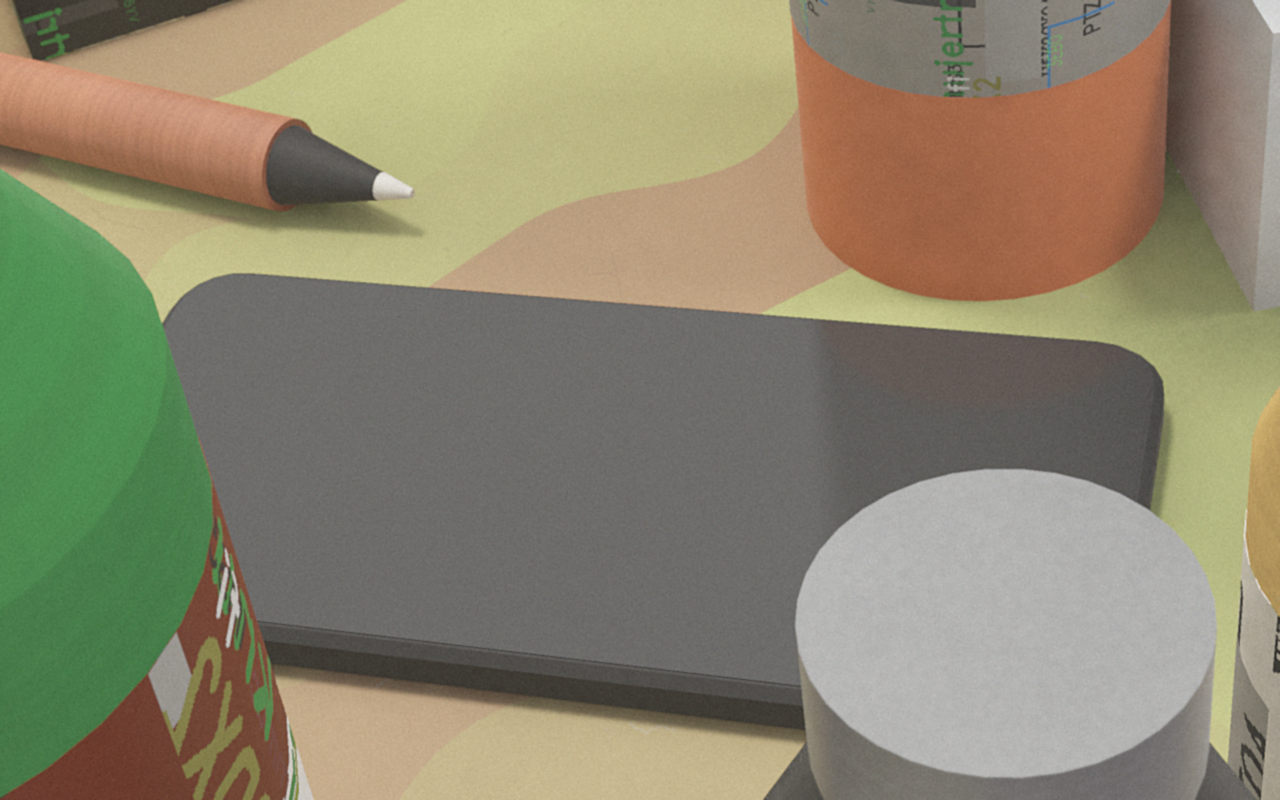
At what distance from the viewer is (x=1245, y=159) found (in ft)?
1.241

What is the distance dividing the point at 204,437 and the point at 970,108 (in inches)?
5.00

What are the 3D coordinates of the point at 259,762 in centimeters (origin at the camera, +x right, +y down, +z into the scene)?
(-3.6, 3.4, 23.5)

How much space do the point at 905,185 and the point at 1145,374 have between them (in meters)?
0.048

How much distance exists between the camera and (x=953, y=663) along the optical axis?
0.176 m

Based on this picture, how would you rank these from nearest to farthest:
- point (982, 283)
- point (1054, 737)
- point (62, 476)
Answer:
point (1054, 737) → point (62, 476) → point (982, 283)

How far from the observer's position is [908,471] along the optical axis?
14.14 inches

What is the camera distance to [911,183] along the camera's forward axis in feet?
1.265

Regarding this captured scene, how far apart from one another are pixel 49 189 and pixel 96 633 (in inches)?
10.25

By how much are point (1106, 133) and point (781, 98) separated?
8.0cm

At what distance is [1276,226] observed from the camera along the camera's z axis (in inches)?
14.88

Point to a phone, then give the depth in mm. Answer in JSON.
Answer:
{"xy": [597, 473], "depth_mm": 366}

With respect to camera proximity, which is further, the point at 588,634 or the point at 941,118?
the point at 941,118

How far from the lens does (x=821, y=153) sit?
399 millimetres

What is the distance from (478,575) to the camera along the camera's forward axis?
35.3 cm

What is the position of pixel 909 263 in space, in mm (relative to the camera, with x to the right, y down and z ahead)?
(43, -22, 397)

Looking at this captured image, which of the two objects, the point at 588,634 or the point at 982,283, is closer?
the point at 588,634

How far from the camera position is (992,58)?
366 mm
